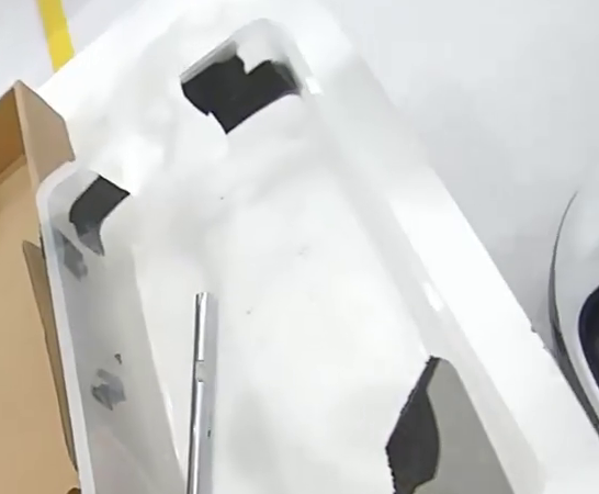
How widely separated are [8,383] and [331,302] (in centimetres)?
24.3

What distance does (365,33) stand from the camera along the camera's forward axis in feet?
4.418

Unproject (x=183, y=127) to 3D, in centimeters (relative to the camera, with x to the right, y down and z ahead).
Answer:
(-9.8, -10.4, 46.8)

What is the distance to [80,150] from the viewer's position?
20.08 inches

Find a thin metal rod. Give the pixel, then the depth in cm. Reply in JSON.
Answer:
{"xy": [204, 400], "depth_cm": 33.9}

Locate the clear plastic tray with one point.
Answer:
(77, 359)

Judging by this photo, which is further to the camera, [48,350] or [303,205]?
[303,205]

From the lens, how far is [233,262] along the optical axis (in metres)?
0.390

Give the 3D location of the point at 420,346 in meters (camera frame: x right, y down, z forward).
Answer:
(0.068, 0.057, 0.324)

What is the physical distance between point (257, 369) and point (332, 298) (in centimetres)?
6.6

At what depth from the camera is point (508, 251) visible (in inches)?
40.15

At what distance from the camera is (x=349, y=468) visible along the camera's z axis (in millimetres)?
303

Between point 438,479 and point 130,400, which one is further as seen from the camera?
point 130,400

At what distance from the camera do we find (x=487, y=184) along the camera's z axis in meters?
1.089

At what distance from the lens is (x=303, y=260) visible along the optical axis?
373mm

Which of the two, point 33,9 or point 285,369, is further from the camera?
point 33,9

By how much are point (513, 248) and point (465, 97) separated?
1.108 feet

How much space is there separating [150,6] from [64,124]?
150 millimetres

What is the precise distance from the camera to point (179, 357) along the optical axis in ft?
1.209
